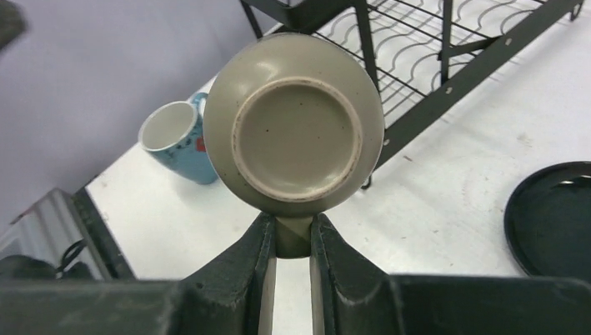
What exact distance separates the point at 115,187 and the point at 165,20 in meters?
0.29

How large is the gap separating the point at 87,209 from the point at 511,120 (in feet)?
2.05

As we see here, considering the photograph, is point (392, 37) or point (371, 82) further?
point (392, 37)

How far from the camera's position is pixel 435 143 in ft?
1.45

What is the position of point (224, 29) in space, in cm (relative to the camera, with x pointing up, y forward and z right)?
(25.8, 68.3, -13.2)

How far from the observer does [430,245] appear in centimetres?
37.4

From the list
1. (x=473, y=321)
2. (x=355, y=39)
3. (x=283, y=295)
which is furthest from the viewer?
(x=355, y=39)

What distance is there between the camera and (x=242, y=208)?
1.574ft

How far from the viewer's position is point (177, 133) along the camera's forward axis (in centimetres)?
48.6

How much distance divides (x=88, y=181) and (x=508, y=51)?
69.0cm

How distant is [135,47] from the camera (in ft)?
1.97

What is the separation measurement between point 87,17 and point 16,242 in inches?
14.87

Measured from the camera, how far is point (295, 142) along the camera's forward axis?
112mm

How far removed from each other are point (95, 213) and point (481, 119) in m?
0.57

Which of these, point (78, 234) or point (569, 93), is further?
point (78, 234)

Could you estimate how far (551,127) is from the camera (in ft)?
1.32

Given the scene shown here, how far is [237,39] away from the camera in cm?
71.1

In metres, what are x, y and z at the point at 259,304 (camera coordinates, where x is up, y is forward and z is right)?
(-0.029, 0.076, -0.008)

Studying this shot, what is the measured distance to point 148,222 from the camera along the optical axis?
1.708ft

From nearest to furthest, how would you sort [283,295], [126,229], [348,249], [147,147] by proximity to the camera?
1. [348,249]
2. [283,295]
3. [147,147]
4. [126,229]

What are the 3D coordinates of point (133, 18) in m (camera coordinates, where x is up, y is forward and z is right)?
(0.235, 0.576, -0.255)

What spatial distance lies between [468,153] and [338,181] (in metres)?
0.36

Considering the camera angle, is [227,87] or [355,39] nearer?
[227,87]
